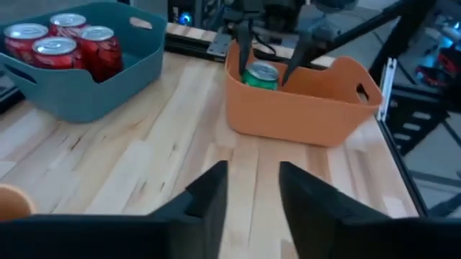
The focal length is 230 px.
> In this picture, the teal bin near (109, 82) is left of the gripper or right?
left
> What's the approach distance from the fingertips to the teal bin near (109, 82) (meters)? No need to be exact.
0.31
